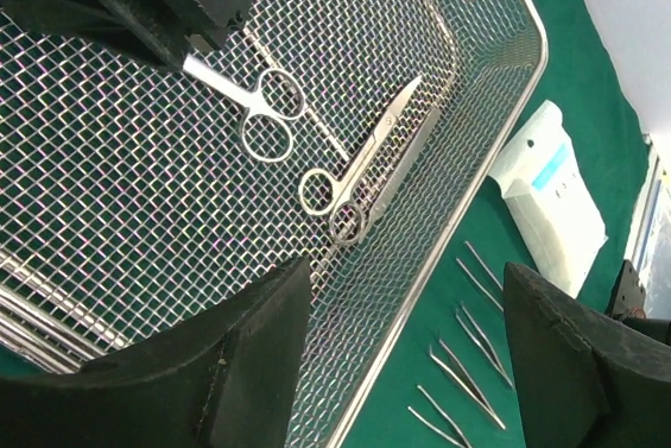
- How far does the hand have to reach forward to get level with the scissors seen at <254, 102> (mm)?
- 133 mm
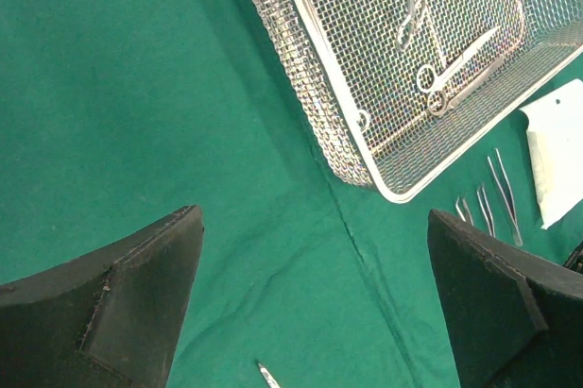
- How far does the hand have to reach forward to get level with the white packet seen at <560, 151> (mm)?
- 242 mm
